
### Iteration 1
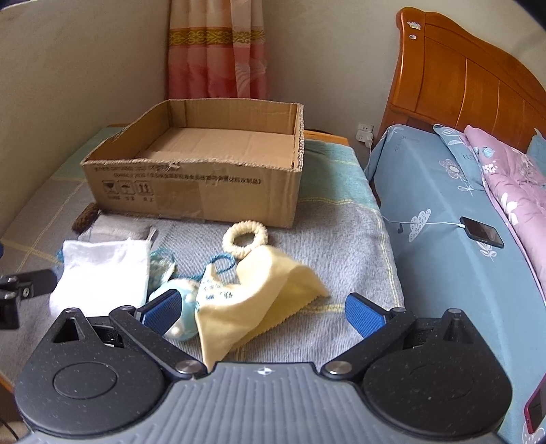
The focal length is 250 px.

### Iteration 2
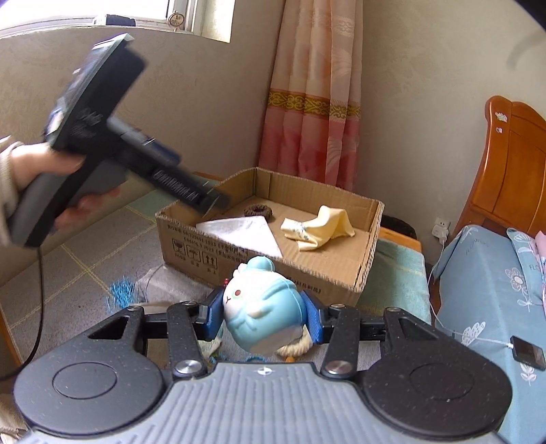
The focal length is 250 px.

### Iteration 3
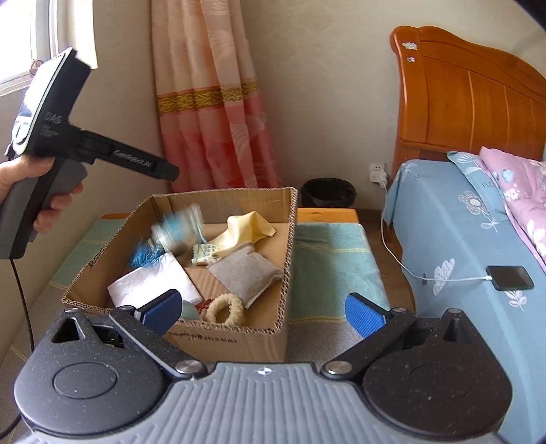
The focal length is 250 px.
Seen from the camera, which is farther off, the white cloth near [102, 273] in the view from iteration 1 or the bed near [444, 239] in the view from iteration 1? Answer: the bed
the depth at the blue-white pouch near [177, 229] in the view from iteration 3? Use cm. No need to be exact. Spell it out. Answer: thirty-seven centimetres
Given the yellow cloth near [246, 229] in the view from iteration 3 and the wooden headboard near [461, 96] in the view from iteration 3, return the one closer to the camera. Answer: the yellow cloth
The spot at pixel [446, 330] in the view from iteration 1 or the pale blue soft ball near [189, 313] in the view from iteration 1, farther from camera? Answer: the pale blue soft ball near [189, 313] in the view from iteration 1
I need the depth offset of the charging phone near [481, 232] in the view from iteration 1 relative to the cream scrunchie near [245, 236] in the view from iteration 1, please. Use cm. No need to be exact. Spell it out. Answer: twenty-one centimetres
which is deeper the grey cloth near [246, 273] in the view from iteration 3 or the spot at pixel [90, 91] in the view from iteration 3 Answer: the spot at pixel [90, 91] in the view from iteration 3
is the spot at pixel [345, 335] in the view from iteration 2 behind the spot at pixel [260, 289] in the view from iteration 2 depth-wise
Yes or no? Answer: no
